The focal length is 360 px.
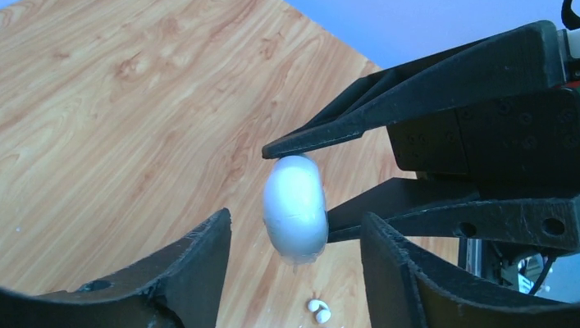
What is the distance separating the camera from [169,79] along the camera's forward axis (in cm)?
49.0

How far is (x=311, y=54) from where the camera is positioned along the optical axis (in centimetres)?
65.8

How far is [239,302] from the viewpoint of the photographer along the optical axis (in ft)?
1.226

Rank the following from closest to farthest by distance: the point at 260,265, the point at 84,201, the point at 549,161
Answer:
the point at 549,161, the point at 84,201, the point at 260,265

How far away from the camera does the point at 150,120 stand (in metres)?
0.445

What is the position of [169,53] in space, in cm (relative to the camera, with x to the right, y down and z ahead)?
(-17.2, -15.7, 51.4)

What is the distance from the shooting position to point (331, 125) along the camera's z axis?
0.157 metres

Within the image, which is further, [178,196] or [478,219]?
[178,196]

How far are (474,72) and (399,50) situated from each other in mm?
663

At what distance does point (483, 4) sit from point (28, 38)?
0.702 metres

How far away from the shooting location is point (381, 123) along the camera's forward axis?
0.151m

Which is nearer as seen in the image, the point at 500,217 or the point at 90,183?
the point at 500,217

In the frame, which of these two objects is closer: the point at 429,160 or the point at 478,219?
the point at 478,219

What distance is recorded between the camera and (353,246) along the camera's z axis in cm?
47.4

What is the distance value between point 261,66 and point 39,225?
0.378m

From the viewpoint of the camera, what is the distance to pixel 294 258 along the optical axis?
0.454 feet

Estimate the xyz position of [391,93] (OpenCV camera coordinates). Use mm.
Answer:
(42, -29, 147)

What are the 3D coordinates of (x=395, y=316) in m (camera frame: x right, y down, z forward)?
(0.028, 0.040, 0.091)

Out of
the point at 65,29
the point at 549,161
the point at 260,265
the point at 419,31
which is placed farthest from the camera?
the point at 419,31

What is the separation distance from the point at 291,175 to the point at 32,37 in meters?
0.457

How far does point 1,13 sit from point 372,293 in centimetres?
53.8

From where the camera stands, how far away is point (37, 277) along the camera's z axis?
313mm

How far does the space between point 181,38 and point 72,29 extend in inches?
5.53
